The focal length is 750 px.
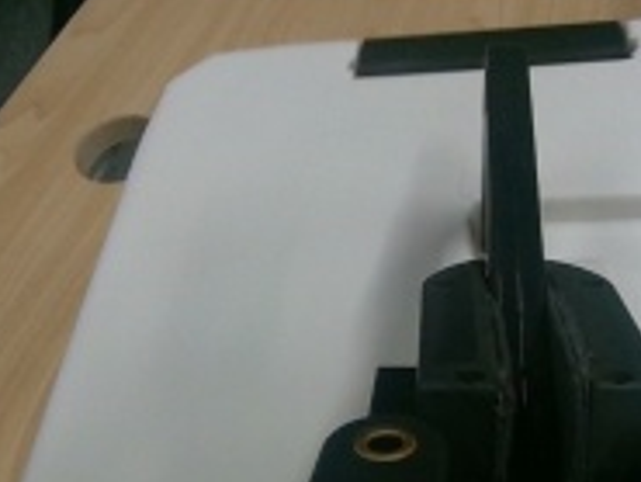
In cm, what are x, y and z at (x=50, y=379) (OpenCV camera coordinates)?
(-12.1, 6.4, 36.0)

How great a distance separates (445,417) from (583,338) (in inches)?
0.76

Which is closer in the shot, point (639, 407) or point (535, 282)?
point (639, 407)

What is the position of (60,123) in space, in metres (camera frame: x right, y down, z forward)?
(-0.145, -0.066, 0.465)

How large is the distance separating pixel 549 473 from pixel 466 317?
0.02 m

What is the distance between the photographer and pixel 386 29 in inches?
18.34

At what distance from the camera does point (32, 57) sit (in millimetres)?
1572

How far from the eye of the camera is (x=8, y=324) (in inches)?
15.09

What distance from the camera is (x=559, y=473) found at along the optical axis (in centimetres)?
7.8

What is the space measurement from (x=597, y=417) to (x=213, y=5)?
476 millimetres

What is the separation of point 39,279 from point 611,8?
13.96 inches

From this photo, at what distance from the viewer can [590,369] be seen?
0.07 meters

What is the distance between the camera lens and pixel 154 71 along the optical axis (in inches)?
18.85

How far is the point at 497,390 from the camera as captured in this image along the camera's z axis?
7.6 centimetres

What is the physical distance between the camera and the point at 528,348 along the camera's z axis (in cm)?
9.2

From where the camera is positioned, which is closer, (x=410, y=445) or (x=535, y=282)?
(x=410, y=445)

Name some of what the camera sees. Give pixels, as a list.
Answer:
- black handle [514,143]
